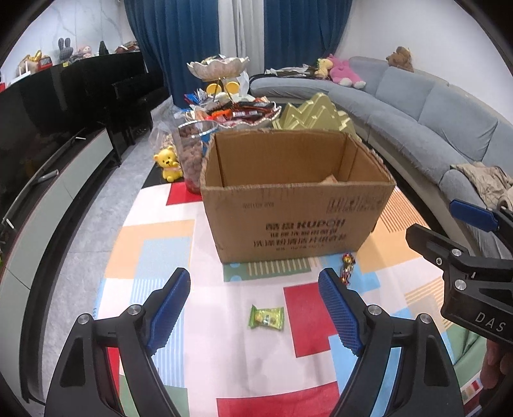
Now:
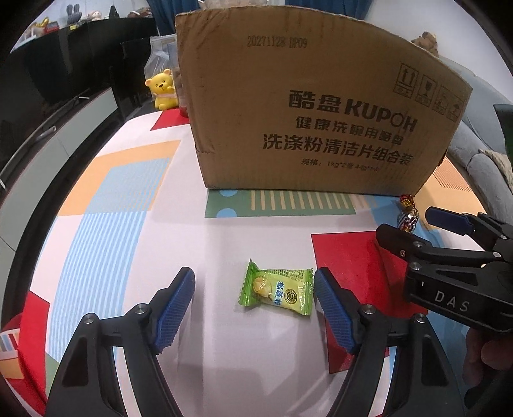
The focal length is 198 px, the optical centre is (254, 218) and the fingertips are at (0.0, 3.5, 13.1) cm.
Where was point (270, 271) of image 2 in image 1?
[262, 310]
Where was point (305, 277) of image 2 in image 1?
[280, 311]
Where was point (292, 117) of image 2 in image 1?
[268, 233]
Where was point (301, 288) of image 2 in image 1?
[278, 316]
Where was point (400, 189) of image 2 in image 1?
[344, 250]
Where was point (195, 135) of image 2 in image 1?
[215, 240]
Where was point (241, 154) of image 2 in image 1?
[241, 249]
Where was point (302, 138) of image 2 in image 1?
[274, 240]
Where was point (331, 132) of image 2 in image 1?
[290, 236]
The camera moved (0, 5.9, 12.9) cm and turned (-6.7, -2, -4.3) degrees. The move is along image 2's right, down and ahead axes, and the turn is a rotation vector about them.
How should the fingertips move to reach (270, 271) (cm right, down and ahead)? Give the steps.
Same point in image 1: (262, 310)
Lens distortion: too large to triangulate
Depth ≈ 12.1 cm
Right of the camera ≈ 1.0 cm
Down from the camera ≈ 3.4 cm
Offset = (right, down, depth) − fingertips = (1.0, 3.4, 12.1) − (0.0, 3.5, 13.1) = (1.0, -0.1, -1.0) cm
Would the fingertips close on that exact spot? yes
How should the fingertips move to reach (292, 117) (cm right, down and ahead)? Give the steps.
Same point in image 1: (268, 233)
Lens distortion: too large to triangulate
Depth ≈ 11.6 cm
Right of the camera ≈ 2.5 cm
Down from the camera ≈ -6.6 cm
Offset = (right, down, depth) − fingertips = (2.5, -6.6, 11.6) − (0.0, 3.5, 13.1) = (2.5, -10.1, -1.5) cm
Would the fingertips close on that exact spot? no
